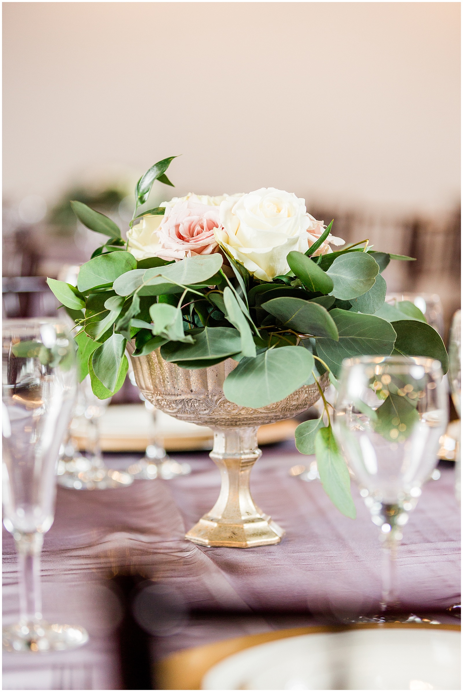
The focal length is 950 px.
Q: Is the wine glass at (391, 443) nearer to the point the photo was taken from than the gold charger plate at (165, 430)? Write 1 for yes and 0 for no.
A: 1
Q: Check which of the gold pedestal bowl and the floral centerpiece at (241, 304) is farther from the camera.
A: the gold pedestal bowl
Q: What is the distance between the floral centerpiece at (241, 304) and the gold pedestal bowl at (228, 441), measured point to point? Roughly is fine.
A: about 19 cm
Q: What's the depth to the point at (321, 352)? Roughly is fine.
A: about 86 cm
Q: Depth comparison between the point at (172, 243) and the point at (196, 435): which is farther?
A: the point at (196, 435)
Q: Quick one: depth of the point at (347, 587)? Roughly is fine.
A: about 81 cm
